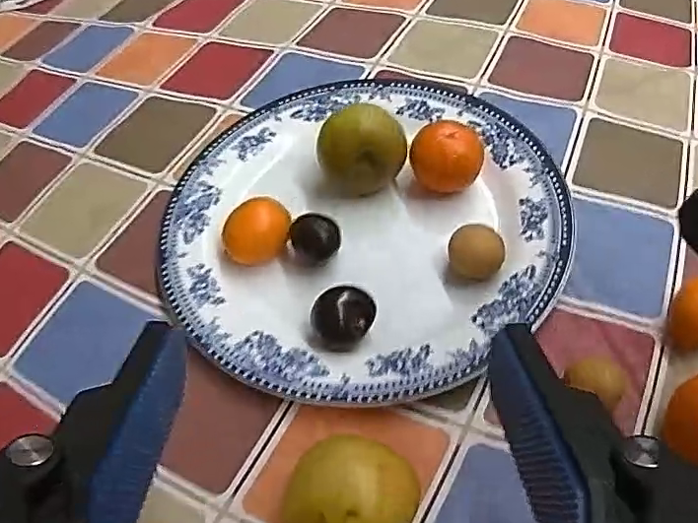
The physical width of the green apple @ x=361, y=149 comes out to 4.7 centimeters.
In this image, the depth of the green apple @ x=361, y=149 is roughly 31.0 centimeters.
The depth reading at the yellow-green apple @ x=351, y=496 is 18.0 centimeters.
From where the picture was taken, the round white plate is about 29.9 centimeters away.
